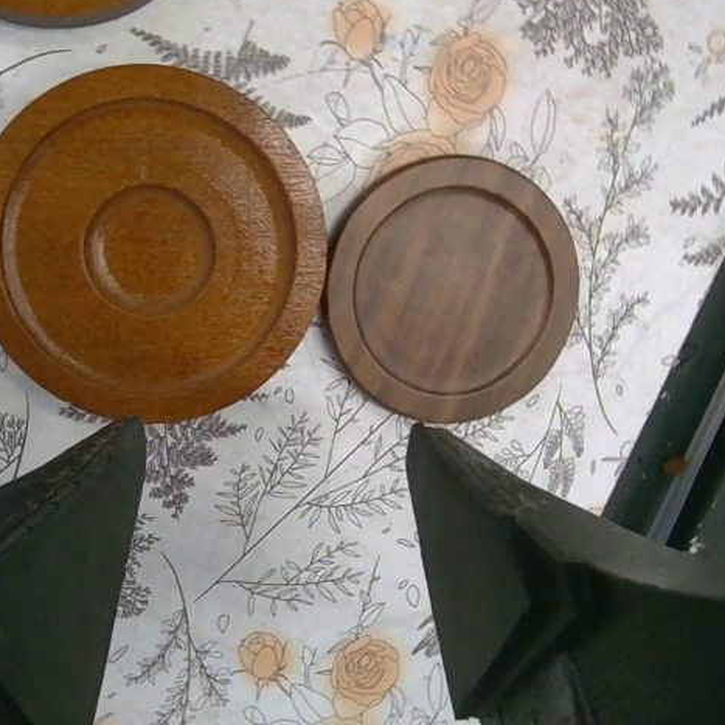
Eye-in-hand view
Operator: Teleop check — nudging the hand 0.06 m forward, would it still be short of the darker coaster at (x=452, y=286)? True or false?
Robot: true
Operator: How far in front of the end effector tip, along its axis, is the ringed coaster at (x=148, y=239) in metres? Leave out the unit.
Robot: 0.082
Operator: State the lateral offset of the darker coaster at (x=452, y=286) with respect to the gripper tips. (Unit: metres) Leave out the unit. Count right as positive.
Robot: +0.058
